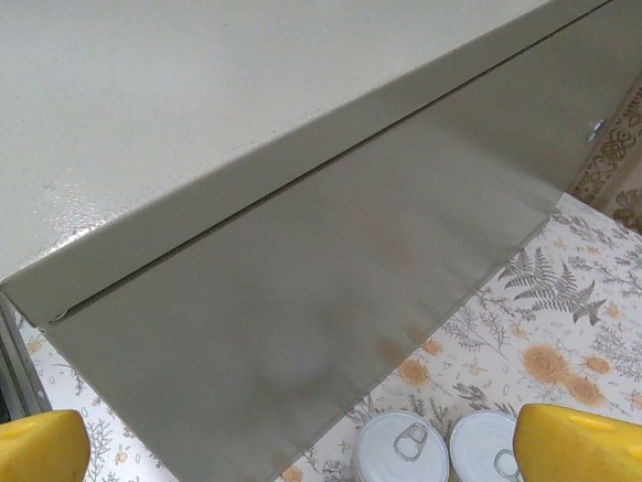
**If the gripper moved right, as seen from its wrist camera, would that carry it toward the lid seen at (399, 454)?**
Yes.

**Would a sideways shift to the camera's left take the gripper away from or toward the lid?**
Away from.

